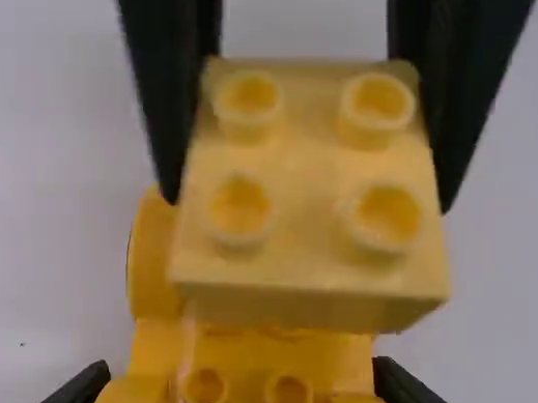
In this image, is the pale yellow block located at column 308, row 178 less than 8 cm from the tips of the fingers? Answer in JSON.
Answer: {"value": true}
